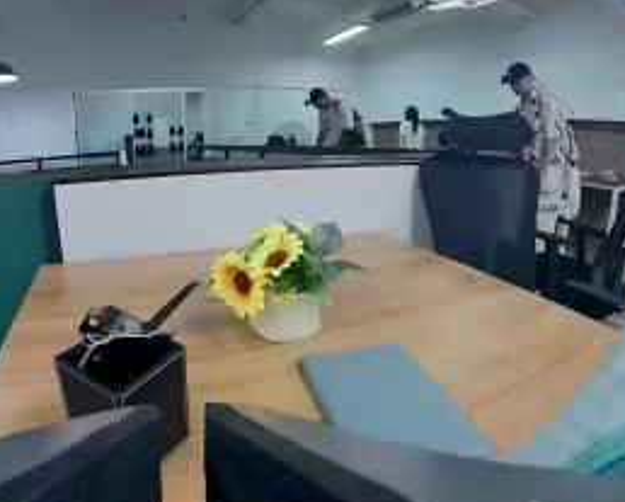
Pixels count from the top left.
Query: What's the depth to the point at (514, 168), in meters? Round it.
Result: 1.34 meters
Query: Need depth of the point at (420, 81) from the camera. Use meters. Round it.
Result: 5.27 meters
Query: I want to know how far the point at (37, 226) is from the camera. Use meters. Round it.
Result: 0.69 meters
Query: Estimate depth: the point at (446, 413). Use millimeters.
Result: 418 millimeters
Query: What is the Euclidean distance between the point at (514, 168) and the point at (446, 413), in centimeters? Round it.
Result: 119 centimeters
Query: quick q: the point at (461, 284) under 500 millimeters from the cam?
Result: no
